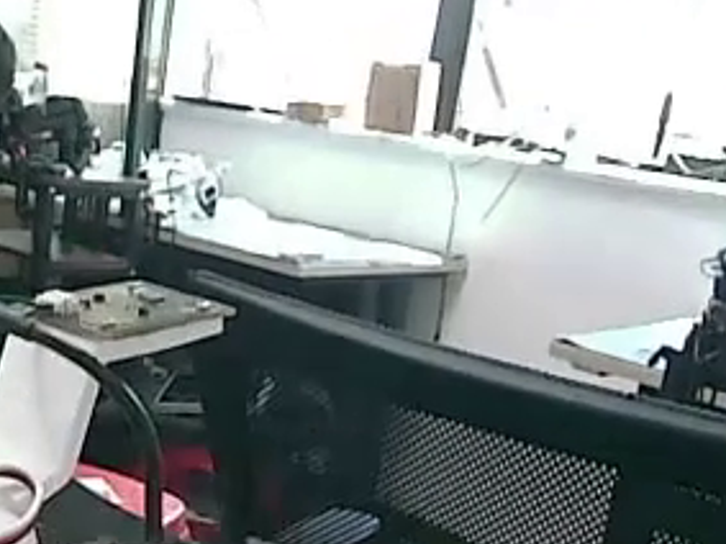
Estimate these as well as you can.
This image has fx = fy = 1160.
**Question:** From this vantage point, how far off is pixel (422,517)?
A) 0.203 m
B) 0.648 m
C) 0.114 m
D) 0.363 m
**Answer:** B

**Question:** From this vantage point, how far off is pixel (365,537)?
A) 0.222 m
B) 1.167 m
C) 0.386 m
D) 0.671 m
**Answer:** D

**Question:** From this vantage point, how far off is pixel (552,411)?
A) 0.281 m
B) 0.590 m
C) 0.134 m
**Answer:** B

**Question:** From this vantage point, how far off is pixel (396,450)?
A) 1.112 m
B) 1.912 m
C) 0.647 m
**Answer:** C

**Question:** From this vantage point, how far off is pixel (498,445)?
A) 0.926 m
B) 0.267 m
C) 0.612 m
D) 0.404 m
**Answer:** C

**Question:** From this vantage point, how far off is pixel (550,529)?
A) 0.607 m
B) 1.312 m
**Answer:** A

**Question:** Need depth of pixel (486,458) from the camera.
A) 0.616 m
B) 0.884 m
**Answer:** A

